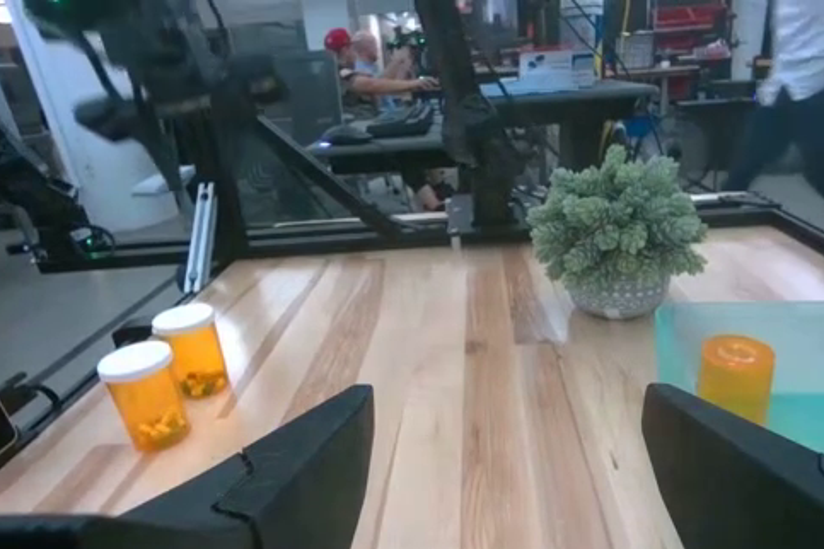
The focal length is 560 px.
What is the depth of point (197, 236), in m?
0.708
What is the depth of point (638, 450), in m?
0.349
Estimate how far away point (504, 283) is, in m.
0.621
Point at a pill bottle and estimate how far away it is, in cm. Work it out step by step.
Pixel: (135, 367)
Edges: (130, 347), (163, 447)
Size in the image = √((163 - 130)² + (447 - 347)²) = 105 px
True size ≈ 7.2 cm
Distance = focal length · true size / size in the image = 560 · 7.2 / 105 = 38.4 cm
